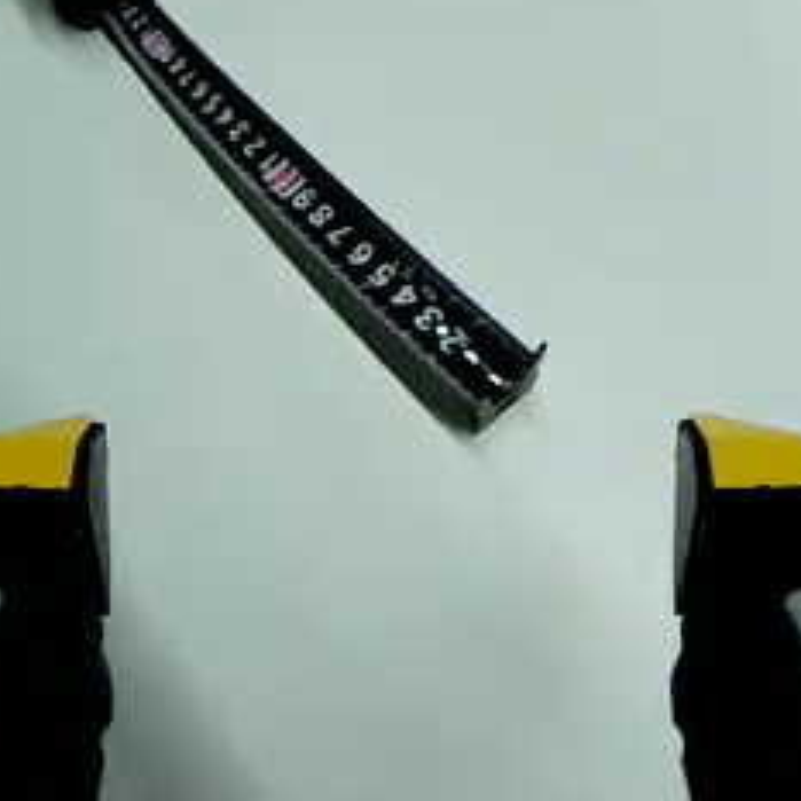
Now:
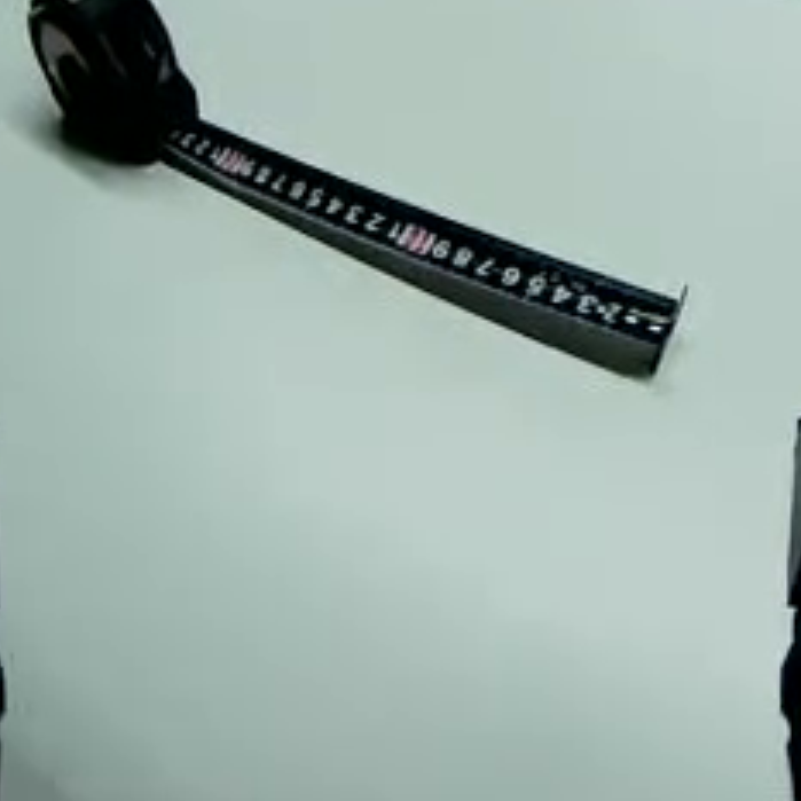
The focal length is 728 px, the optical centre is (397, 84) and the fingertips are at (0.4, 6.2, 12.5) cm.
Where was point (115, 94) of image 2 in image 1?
out of view
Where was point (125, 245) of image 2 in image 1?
[39, 109]
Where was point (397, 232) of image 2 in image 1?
[269, 164]
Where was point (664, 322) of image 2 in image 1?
[507, 378]
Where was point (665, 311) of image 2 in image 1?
[514, 362]
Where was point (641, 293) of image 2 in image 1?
[494, 329]
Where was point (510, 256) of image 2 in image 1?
[371, 230]
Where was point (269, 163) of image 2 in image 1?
[187, 55]
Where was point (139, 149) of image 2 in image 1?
[84, 13]
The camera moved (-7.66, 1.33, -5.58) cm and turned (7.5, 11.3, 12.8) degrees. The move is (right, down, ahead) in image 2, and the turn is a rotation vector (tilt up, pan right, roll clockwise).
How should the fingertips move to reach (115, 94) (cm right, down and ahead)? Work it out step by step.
Match in image 1: out of view, so can't triangulate
Estimated depth ≈ 32.0 cm
Right of the camera ≈ -13.1 cm
Down from the camera ≈ 0.4 cm
Offset = (right, down, depth) - fingertips = (-13.1, 0.4, 32.0) - (0.4, 6.2, 12.5) = (-13.5, -5.8, 19.5) cm
Would closing now pinch that exact spot? no
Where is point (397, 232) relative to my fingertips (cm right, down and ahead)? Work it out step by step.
Match in image 1: (269, 164)
Lens distortion: small
With the camera's turn undone = (269, 164) rotated by (-7.5, -11.3, -12.8) degrees = (143, 315)
Shift in x = 143 - 397 = -254 px
Pixels from centre = 143 - 397 = -254 px
Depth = (focal length × move right - pixels from centre × move ahead) / shift = (728 × (-7.66) - (-254) × (-5.58)) / (-254) = (-5576.48 - 1417.32) / (-254) = -6993.8 / (-254) = 27.5 cm
Right of the camera = (x - centre x) × depth / focal length = (397 - 397) × 27.5 / 728 = 0.0 cm
Down from the camera = (y - centre y) × depth / focal length = (232 - 84) × 27.5 / 728 = 5.6 cm
Offset = (right, down, depth) - fingertips = (0.0, 5.6, 27.5) - (0.4, 6.2, 12.5) = (-0.4, -0.6, 15.0) cm
Would closing now pinch that exact spot? no
